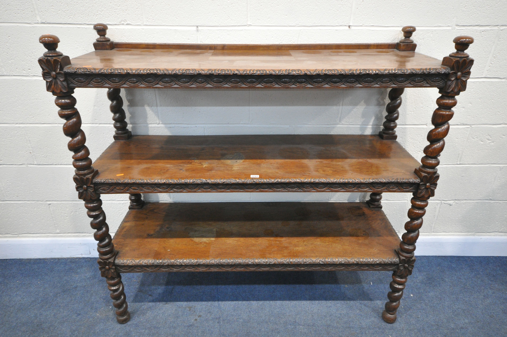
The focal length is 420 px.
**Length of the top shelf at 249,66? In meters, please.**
It comes to about 1.45 meters.

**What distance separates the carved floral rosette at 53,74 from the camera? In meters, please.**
It's roughly 1.35 meters from the lens.

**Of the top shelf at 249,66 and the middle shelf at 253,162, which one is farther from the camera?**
It would be the middle shelf.

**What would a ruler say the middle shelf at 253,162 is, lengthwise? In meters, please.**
I'd put the middle shelf at 253,162 at 1.29 meters.

